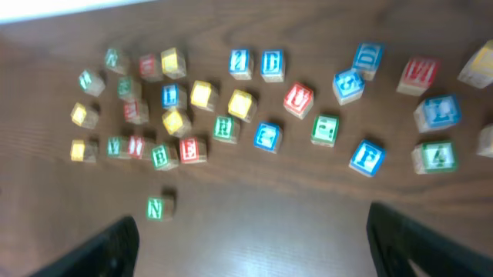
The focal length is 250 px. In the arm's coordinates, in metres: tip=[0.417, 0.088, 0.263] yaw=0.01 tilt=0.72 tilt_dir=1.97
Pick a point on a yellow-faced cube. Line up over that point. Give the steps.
Yellow-faced cube: at (242, 106)
Where the gripper would land: (306, 205)
Gap right in the image ~ -0.084 m
Gap up in the image ~ 0.140 m
Image right, in the arm's axes = (cos(yaw), sin(yaw)) = (cos(0.01), sin(0.01)) = (1.000, 0.010)
Image up, in the arm's axes = (-sin(yaw), cos(yaw)) = (-0.010, 1.000)
Move = gap right * image right + gap up * image up = -0.084 * (1.000, 0.010) + 0.140 * (-0.010, 1.000) = (-0.085, 0.139) m
Target = tip + move = (0.417, 0.088) + (-0.085, 0.139) = (0.332, 0.227) m
Distance to move = sqrt((-0.085)**2 + 0.139**2) = 0.163 m
Lined up before moving (within 0.02 m)? 0.163 >= 0.02, so no
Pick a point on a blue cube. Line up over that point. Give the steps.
Blue cube: at (267, 138)
Where the gripper would land: (306, 205)
Gap right in the image ~ -0.046 m
Gap up in the image ~ 0.089 m
Image right, in the arm's axes = (cos(yaw), sin(yaw)) = (cos(0.01), sin(0.01)) = (1.000, 0.010)
Image up, in the arm's axes = (-sin(yaw), cos(yaw)) = (-0.010, 1.000)
Move = gap right * image right + gap up * image up = -0.046 * (1.000, 0.010) + 0.089 * (-0.010, 1.000) = (-0.047, 0.089) m
Target = tip + move = (0.417, 0.088) + (-0.047, 0.089) = (0.370, 0.177) m
Distance to move = sqrt((-0.047)**2 + 0.089**2) = 0.101 m
Lined up before moving (within 0.02 m)? 0.101 >= 0.02, so no
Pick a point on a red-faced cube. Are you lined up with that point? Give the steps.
Red-faced cube: at (298, 99)
Where the gripper would land: (306, 205)
Gap right in the image ~ -0.002 m
Gap up in the image ~ 0.141 m
Image right, in the arm's axes = (cos(yaw), sin(yaw)) = (cos(0.01), sin(0.01)) = (1.000, 0.010)
Image up, in the arm's axes = (-sin(yaw), cos(yaw)) = (-0.010, 1.000)
Move = gap right * image right + gap up * image up = -0.002 * (1.000, 0.010) + 0.141 * (-0.010, 1.000) = (-0.003, 0.141) m
Target = tip + move = (0.417, 0.088) + (-0.003, 0.141) = (0.414, 0.229) m
Distance to move = sqrt((-0.003)**2 + 0.141**2) = 0.141 m
Lined up (within 0.02 m)? 0.141 >= 0.02, so no
